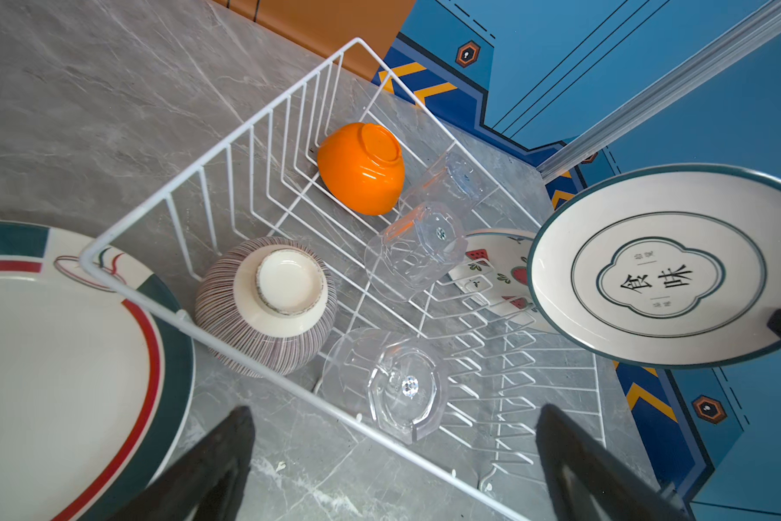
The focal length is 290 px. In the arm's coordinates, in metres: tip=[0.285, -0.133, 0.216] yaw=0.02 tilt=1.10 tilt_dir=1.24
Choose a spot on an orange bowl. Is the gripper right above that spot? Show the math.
Orange bowl: pixel (361, 166)
Where the gripper would land: (255, 432)
Gap right in the picture ≈ 0.041 m
Gap up in the picture ≈ 0.238 m
Picture right, in the arm's axes = (cos(yaw), sin(yaw)) = (cos(0.02), sin(0.02)) = (1.000, 0.020)
Picture up, in the arm's axes = (-sin(yaw), cos(yaw)) = (-0.020, 1.000)
Move = gap right × picture right + gap up × picture up = 0.041 × (1.000, 0.020) + 0.238 × (-0.020, 1.000) = (0.036, 0.239) m
New position = tip + move = (0.285, -0.133) + (0.036, 0.239) = (0.321, 0.106) m
Length of the move = √(0.036² + 0.239²) = 0.242 m
Lined up (within 0.02 m)? 0.242 ≥ 0.02, so no
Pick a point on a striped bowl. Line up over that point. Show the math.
Striped bowl: pixel (266, 307)
Where the gripper would land: (255, 432)
Gap right in the picture ≈ -0.026 m (measured parallel to the ground, though from here the point appears right of the landing spot)
Gap up in the picture ≈ 0.071 m
Picture right, in the arm's axes = (cos(yaw), sin(yaw)) = (cos(0.02), sin(0.02)) = (1.000, 0.020)
Picture up, in the arm's axes = (-sin(yaw), cos(yaw)) = (-0.020, 1.000)
Move = gap right × picture right + gap up × picture up = -0.026 × (1.000, 0.020) + 0.071 × (-0.020, 1.000) = (-0.027, 0.070) m
New position = tip + move = (0.285, -0.133) + (-0.027, 0.070) = (0.258, -0.063) m
Length of the move = √((-0.027)² + 0.070²) = 0.075 m
Already lined up (within 0.02 m)? 0.075 ≥ 0.02, so no
